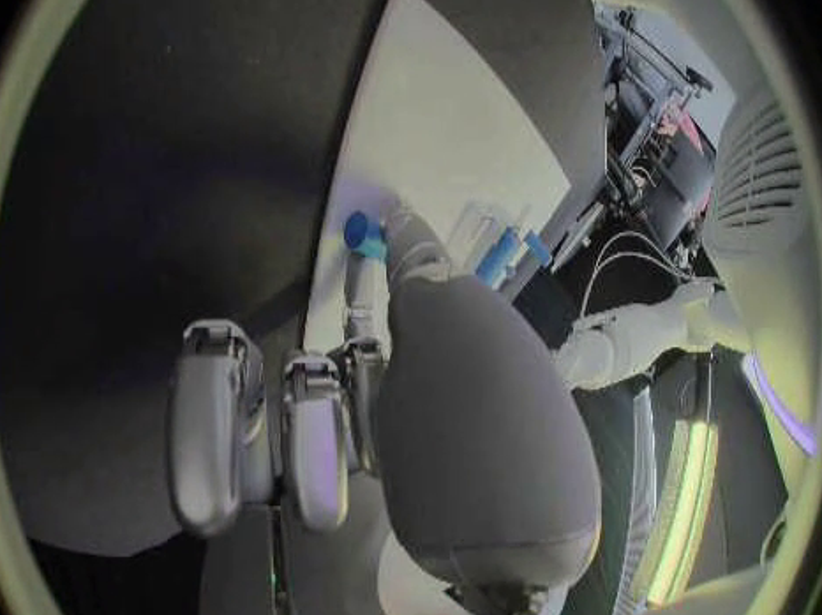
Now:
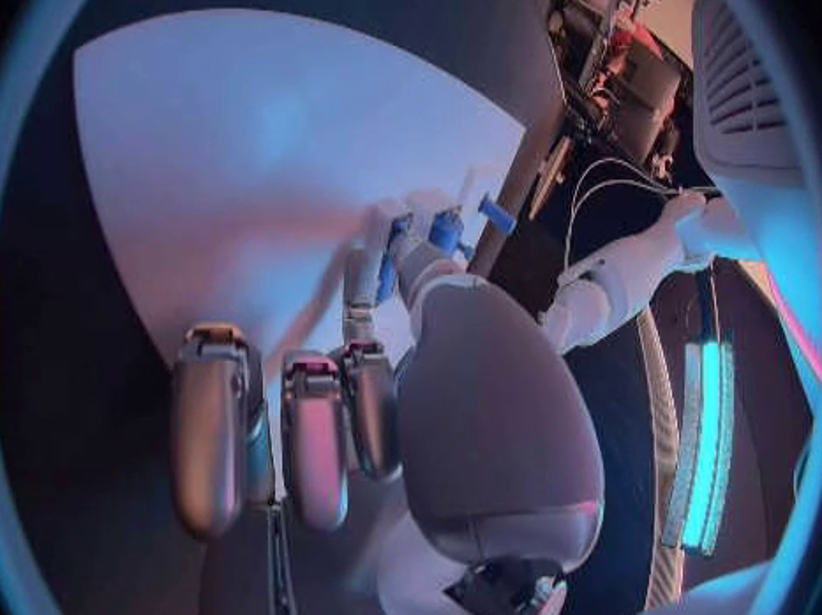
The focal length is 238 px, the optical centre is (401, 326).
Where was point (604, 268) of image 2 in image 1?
[615, 325]
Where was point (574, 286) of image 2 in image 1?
[586, 334]
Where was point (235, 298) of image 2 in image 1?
[381, 218]
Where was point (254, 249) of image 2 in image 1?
[408, 190]
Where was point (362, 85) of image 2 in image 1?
[494, 118]
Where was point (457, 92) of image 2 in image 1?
[537, 143]
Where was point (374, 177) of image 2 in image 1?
[478, 181]
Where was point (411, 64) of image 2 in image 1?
[519, 115]
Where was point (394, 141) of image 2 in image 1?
[495, 162]
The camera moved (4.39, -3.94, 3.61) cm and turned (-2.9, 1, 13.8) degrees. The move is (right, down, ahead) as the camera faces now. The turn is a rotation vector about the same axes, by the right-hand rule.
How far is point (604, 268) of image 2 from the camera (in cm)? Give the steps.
Match in image 1: (615, 325)
Lens distortion: too large to triangulate
Depth by eye ~ 30.9 cm
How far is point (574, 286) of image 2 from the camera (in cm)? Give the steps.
Match in image 1: (586, 334)
Lens distortion: too large to triangulate
Depth by eye ~ 31.9 cm
